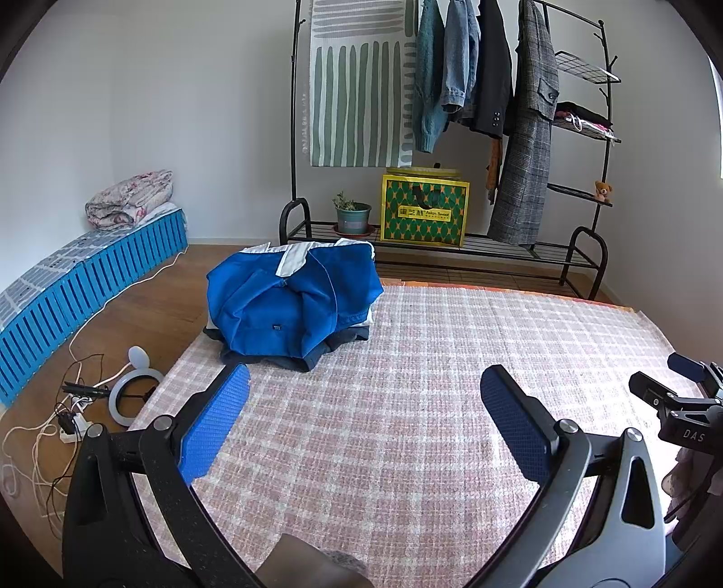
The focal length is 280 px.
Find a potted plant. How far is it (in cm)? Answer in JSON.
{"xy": [352, 215], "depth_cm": 112.5}
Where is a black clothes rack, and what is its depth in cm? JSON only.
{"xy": [478, 244], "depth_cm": 116.0}
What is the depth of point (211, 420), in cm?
7.4
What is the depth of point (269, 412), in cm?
35.1
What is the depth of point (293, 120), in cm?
100.8
